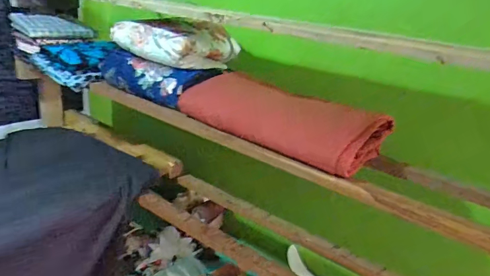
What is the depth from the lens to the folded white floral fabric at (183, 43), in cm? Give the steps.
Edge pixels: (110, 32), (241, 50)
Actual span across the line of sight ≈ 32.4 cm
Span in pixels = √((241 - 110)² + (50 - 32)²) = 132 px
Focal length ≈ 390 px
Distance from the camera = focal length × actual span / span in pixels = 390 × 32.4 / 132 = 95.7 cm
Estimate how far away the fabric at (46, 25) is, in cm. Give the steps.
Edge pixels: (11, 24), (92, 29)
Actual span across the line of sight ≈ 23.7 cm
Span in pixels = √((92 - 11)² + (29 - 24)²) = 81 px
Distance from the camera = focal length × actual span / span in pixels = 390 × 23.7 / 81 = 114.1 cm
